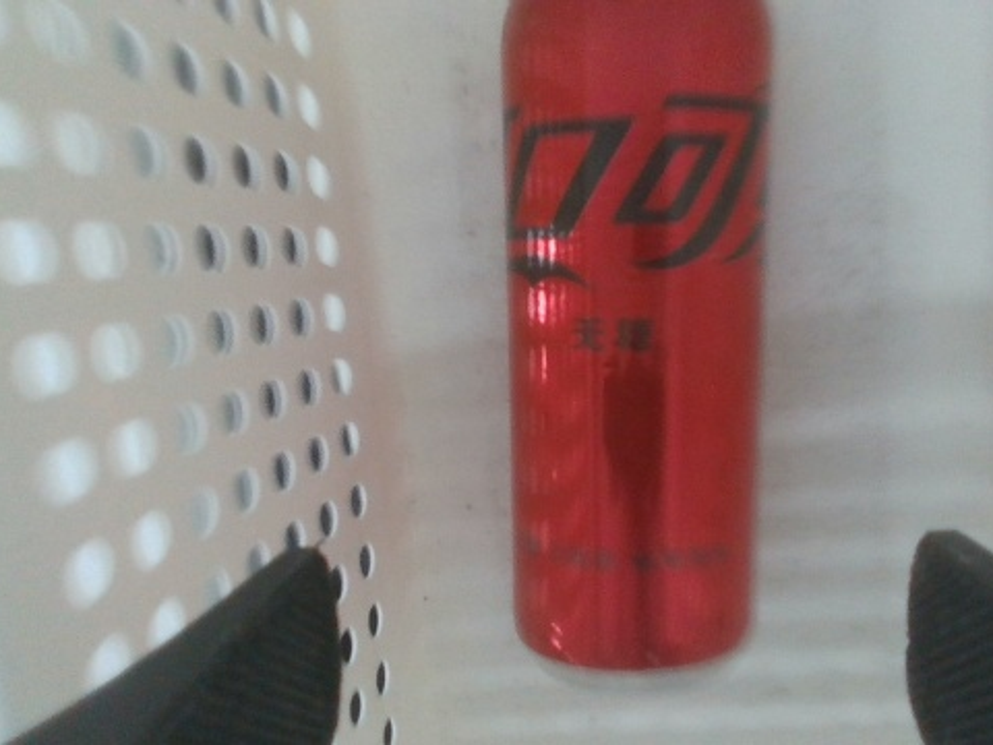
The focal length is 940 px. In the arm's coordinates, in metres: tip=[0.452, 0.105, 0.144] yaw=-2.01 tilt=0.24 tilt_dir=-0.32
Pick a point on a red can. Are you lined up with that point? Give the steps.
Red can: at (638, 73)
Going straight down, the gripper lands at: (621, 491)
Gap right in the image ~ 0.005 m
Gap up in the image ~ 0.078 m
Image right, in the arm's axes = (cos(yaw), sin(yaw)) = (cos(-2.01), sin(-2.01)) = (-0.425, -0.905)
Image up, in the arm's axes = (-sin(yaw), cos(yaw)) = (0.905, -0.425)
Move = gap right * image right + gap up * image up = 0.005 * (-0.425, -0.905) + 0.078 * (0.905, -0.425) = (0.068, -0.038) m
New position = tip + move = (0.452, 0.105) + (0.068, -0.038) = (0.520, 0.067) m
Distance to move = sqrt(0.068**2 + (-0.038)**2) = 0.078 m
Lined up (within 0.02 m)? 0.078 >= 0.02, so no
